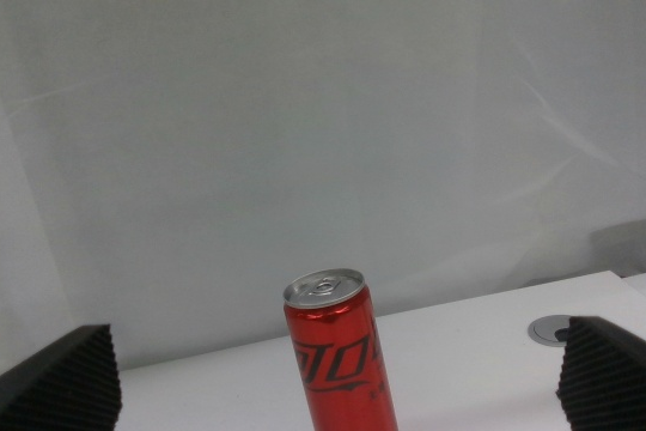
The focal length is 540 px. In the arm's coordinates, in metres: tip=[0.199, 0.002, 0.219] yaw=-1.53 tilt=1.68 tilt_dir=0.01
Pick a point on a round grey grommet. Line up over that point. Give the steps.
Round grey grommet: pixel (549, 328)
Going straight down, the gripper lands: below the picture
Error right in the picture ≈ 0.172 m
Error up in the picture ≈ 0.362 m
Picture right, in the arm's axes = (cos(yaw), sin(yaw)) = (cos(-1.53), sin(-1.53)) = (0.041, -0.999)
Picture up, in the arm's axes = (-sin(yaw), cos(yaw)) = (0.999, 0.041)
Move = error right * picture right + error up * picture up = 0.172 * (0.041, -0.999) + 0.362 * (0.999, 0.041) = (0.369, -0.157) m
New position = tip + move = (0.199, 0.002) + (0.369, -0.157) = (0.568, -0.155) m
Distance to move = sqrt(0.369^2 + (-0.157)^2) = 0.401 m
Lined up already (within 0.02 m)? 0.401 >= 0.02, so no
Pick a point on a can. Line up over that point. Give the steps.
Can: pixel (328, 303)
Going straight down, the gripper lands: below the picture
Error right in the picture ≈ -0.013 m
Error up in the picture ≈ 0.172 m
Picture right, in the arm's axes = (cos(yaw), sin(yaw)) = (cos(-1.53), sin(-1.53)) = (0.041, -0.999)
Picture up, in the arm's axes = (-sin(yaw), cos(yaw)) = (0.999, 0.041)
Move = error right * picture right + error up * picture up = -0.013 * (0.041, -0.999) + 0.172 * (0.999, 0.041) = (0.171, 0.020) m
New position = tip + move = (0.199, 0.002) + (0.171, 0.020) = (0.370, 0.022) m
Distance to move = sqrt(0.171^2 + 0.020^2) = 0.172 m
Lined up already (within 0.02 m)? 0.172 >= 0.02, so no
